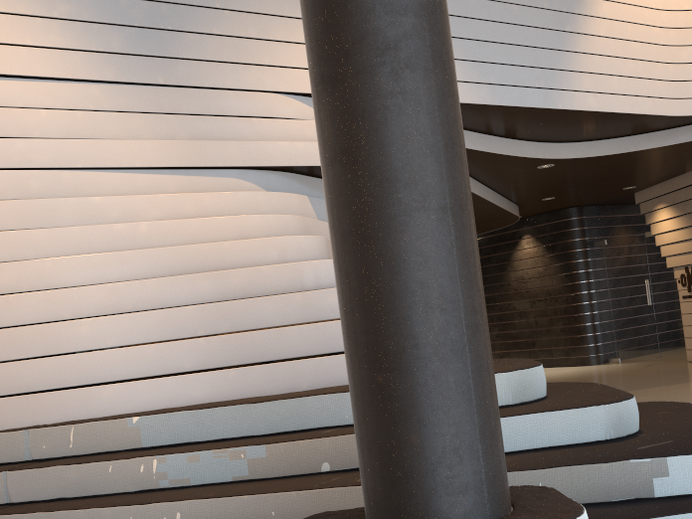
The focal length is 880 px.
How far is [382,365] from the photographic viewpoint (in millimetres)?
2096

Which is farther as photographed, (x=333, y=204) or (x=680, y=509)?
(x=680, y=509)

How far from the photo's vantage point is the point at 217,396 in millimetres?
4537

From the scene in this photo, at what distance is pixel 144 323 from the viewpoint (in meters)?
4.74

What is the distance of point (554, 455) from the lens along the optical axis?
3.70 meters

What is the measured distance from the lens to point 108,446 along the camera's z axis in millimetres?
4367

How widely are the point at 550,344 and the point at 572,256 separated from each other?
163 centimetres

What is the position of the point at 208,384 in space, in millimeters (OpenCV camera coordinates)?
(-715, 649, 4543)

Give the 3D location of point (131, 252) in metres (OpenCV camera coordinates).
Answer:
(-1.21, -0.04, 4.99)

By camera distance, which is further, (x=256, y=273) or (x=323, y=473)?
(x=256, y=273)

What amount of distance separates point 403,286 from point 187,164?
149 inches

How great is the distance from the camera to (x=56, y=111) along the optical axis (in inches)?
208

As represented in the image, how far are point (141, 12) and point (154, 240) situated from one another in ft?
4.96

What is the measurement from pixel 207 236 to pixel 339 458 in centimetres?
191

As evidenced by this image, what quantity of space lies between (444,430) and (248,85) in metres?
4.38

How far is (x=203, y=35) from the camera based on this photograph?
232 inches

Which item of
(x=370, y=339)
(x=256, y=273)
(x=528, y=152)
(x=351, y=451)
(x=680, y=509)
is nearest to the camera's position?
(x=370, y=339)

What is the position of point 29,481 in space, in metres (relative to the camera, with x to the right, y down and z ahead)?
(-1.55, 1.09, 4.26)

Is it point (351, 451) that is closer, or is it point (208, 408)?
point (351, 451)

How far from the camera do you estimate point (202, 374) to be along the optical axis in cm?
455

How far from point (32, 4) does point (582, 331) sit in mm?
11370

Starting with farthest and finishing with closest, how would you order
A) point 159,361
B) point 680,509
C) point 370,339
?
1. point 159,361
2. point 680,509
3. point 370,339

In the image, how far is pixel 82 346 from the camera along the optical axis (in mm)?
4705
